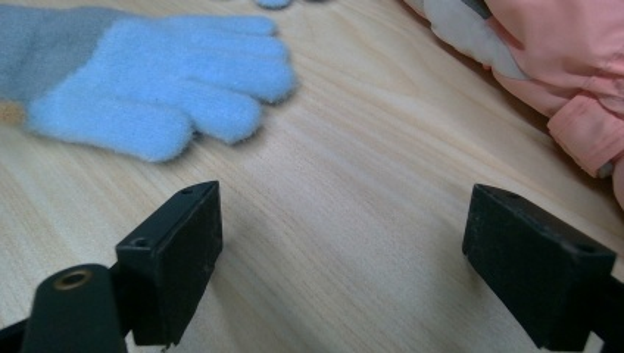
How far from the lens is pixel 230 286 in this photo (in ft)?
0.33

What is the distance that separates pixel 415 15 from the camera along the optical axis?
0.523 ft

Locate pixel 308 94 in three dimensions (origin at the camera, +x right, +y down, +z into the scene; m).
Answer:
(-0.001, -0.035, 0.136)

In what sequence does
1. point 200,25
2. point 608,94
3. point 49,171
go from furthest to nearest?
point 200,25, point 49,171, point 608,94

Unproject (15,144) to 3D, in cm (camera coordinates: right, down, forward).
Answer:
(-11.7, -1.3, 12.6)

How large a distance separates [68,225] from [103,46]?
0.235 feet

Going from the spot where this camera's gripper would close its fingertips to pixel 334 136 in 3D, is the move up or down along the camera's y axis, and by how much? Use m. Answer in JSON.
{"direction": "up", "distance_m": 0.024}

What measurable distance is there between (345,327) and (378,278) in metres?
0.02

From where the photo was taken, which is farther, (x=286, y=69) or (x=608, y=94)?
(x=286, y=69)

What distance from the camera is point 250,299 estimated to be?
97mm

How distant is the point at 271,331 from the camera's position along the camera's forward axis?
0.09 m

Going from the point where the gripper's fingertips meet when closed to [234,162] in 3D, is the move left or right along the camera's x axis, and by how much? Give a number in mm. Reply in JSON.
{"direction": "left", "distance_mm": 38}

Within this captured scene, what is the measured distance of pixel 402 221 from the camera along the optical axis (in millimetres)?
108

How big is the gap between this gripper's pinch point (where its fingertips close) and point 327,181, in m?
0.008

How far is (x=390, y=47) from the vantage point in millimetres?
149

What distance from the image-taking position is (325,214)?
0.361 ft

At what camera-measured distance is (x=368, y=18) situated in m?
0.16

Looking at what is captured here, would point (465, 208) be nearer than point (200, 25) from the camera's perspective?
Yes

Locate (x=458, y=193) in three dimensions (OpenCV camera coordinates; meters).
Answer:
(0.053, 0.006, 0.113)

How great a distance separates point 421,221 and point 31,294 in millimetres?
126

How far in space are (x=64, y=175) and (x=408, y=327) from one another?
132 millimetres

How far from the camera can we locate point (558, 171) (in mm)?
117

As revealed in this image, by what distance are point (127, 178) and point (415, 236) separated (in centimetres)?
10.5

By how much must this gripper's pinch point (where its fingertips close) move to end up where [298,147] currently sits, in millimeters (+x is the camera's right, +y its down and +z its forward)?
(-14, -20, 11)

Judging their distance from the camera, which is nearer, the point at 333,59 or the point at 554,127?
the point at 554,127

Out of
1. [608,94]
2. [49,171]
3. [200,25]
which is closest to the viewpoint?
[608,94]

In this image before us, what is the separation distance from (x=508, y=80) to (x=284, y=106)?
0.09 meters
